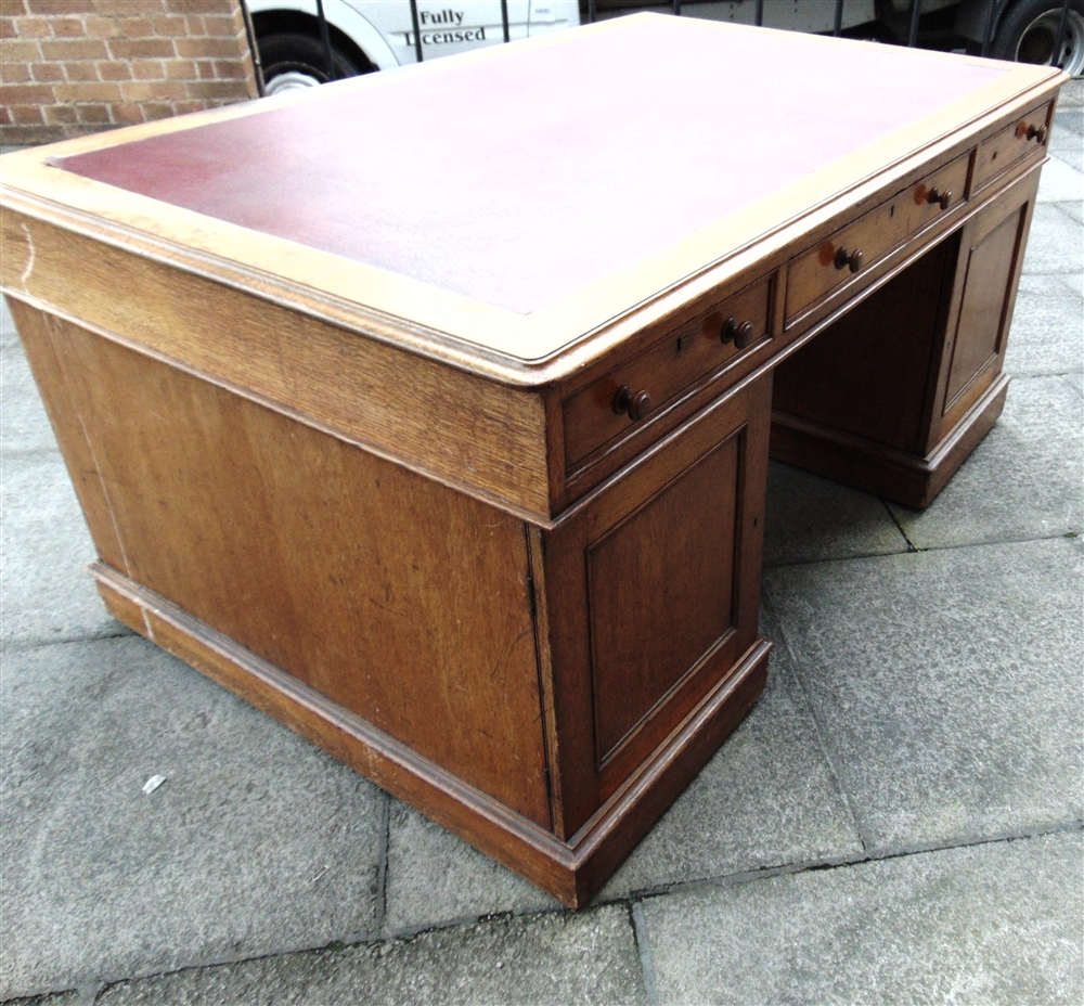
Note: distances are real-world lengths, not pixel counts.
The point at <779, 517> lies at a distance from the point at <314, 694> of about 1.1m.
The red brick near <74, 49> lies at a distance from the red leather desk top near <540, 154> of about 2.9m.
The point at <981, 633> lies at a distance from the point at <150, 504> of about 1.5m.
The z-distance from the camera to the red leather desk top is 2.6m.
Seen from the camera, of the red brick near <74, 49> and the point at <150, 504> the further one is the red brick near <74, 49>.
Looking through the camera, the point at <779, 517> is about 3.4m away.
